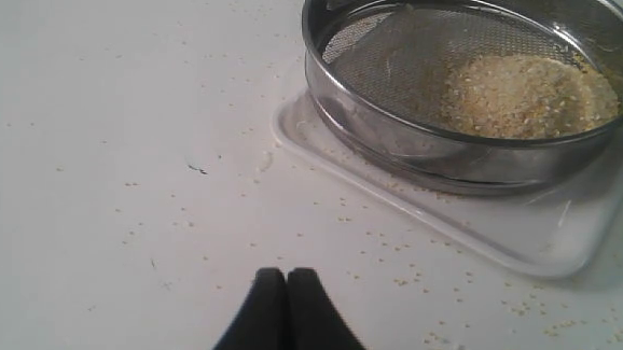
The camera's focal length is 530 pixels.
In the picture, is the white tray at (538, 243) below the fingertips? No.
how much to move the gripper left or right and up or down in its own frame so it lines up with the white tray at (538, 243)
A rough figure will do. It's 0.13m right and 0.06m down.
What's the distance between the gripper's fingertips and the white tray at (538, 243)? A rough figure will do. Distance is 0.21m.
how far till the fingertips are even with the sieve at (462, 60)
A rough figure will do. Something like 0.28m.
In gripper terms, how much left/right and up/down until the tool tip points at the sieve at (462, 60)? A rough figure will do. Slide 0.13m right and 0.01m up.
